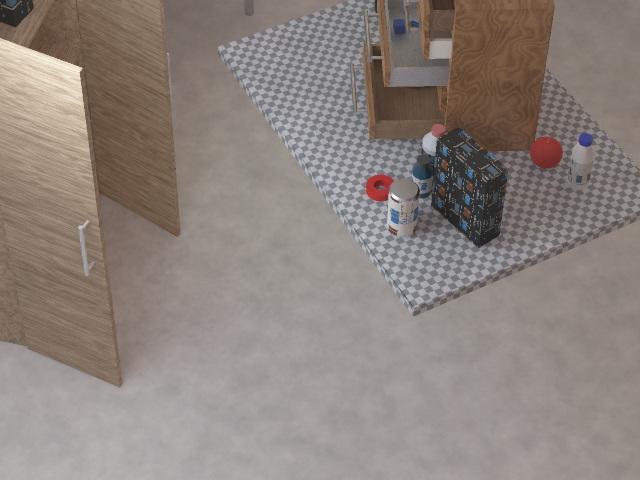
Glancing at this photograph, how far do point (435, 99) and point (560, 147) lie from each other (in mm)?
332

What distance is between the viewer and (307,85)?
406.4cm

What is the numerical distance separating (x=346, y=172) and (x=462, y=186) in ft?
1.078

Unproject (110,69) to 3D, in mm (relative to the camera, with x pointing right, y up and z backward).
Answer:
(-530, 431, -4334)

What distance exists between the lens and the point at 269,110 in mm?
4007

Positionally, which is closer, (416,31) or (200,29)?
(416,31)

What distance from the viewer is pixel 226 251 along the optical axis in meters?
4.622

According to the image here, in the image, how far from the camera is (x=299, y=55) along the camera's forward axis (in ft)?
13.561

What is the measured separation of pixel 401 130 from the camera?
3905 mm

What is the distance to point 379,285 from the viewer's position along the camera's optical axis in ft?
14.923

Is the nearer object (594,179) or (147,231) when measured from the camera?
(594,179)

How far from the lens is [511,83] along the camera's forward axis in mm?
3768

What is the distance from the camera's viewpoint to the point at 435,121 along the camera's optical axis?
12.764 ft

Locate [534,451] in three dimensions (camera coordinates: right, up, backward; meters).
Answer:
(0.526, -0.518, -4.202)

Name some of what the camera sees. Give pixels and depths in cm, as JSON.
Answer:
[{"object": "box", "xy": [469, 187], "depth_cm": 363.8}]

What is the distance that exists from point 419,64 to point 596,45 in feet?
4.877

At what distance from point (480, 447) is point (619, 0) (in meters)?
1.763

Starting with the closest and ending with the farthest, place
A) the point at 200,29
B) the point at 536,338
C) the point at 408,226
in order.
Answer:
the point at 408,226
the point at 536,338
the point at 200,29
